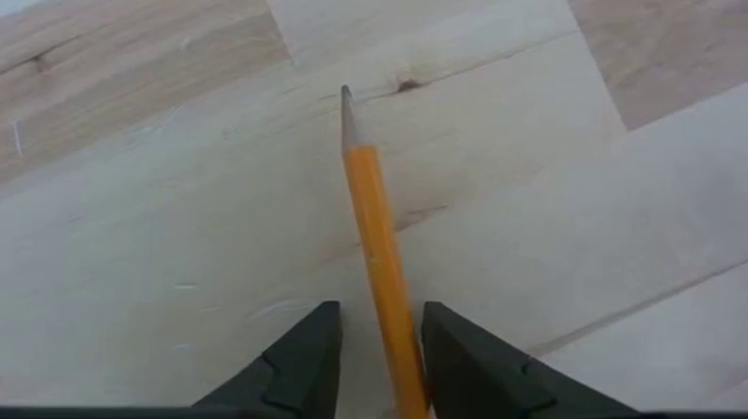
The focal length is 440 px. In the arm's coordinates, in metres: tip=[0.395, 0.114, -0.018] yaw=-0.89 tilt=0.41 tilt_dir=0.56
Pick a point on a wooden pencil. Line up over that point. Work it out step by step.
Wooden pencil: pixel (378, 279)
Going straight down, the gripper lands at: (382, 316)
Error right in the picture ≈ -0.002 m
Error up in the picture ≈ 0.008 m
Picture right, in the arm's axes = (cos(yaw), sin(yaw)) = (cos(-0.89), sin(-0.89)) = (0.629, -0.777)
Picture up, in the arm's axes = (-sin(yaw), cos(yaw)) = (0.777, 0.629)
Move = error right × picture right + error up × picture up = -0.002 × (0.629, -0.777) + 0.008 × (0.777, 0.629) = (0.005, 0.007) m
Target = tip + move = (0.395, 0.114) + (0.005, 0.007) = (0.400, 0.121) m
Length of the move = √(0.005² + 0.007²) = 0.009 m
Lined up to begin with (within 0.02 m)? 0.009 < 0.02, so yes
